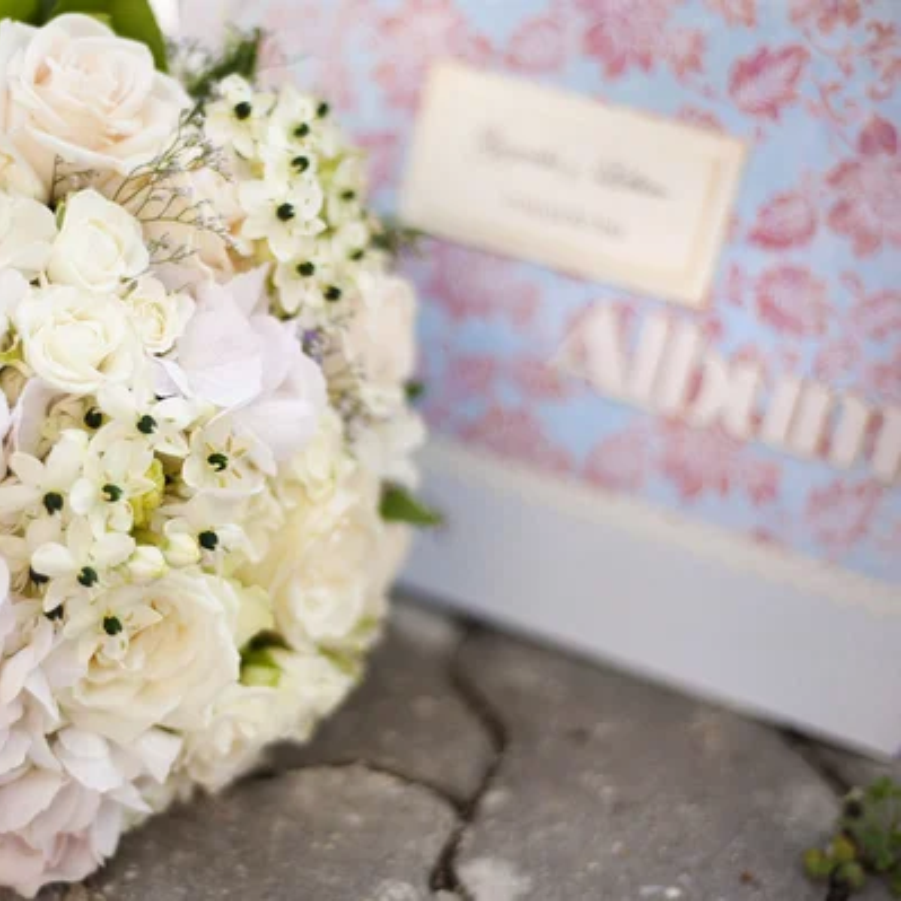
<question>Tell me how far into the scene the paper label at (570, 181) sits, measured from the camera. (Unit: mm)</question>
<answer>679</answer>
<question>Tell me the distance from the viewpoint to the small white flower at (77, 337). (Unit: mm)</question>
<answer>527</answer>
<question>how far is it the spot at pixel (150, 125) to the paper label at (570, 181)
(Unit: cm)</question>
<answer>18.2</answer>
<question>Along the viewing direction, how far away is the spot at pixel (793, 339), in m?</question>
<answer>0.662</answer>
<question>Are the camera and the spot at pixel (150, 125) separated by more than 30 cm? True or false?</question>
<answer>true</answer>
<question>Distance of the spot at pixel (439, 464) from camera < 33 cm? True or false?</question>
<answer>false</answer>
